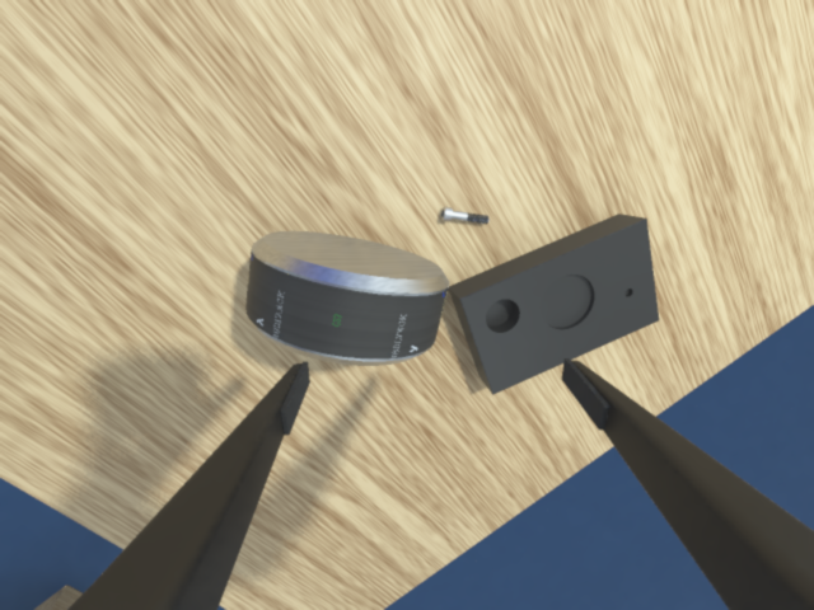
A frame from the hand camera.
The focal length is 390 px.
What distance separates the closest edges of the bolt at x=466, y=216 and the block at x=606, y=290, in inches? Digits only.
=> 1.1
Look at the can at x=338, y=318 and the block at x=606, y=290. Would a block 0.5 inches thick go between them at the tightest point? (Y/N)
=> Y.
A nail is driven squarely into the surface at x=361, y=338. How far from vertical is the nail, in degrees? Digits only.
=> 2
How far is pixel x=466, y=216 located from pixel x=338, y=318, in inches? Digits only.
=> 4.3
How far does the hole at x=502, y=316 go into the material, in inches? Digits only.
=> 0.4
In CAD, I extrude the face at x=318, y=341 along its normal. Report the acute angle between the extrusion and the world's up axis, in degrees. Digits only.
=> 18
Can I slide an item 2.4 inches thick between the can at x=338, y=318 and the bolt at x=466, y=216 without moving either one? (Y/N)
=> N.
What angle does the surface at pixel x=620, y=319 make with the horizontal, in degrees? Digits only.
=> 0
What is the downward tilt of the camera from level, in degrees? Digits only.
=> 68
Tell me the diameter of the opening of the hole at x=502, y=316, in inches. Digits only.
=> 0.8
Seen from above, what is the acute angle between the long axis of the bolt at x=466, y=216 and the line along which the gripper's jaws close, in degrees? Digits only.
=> 9
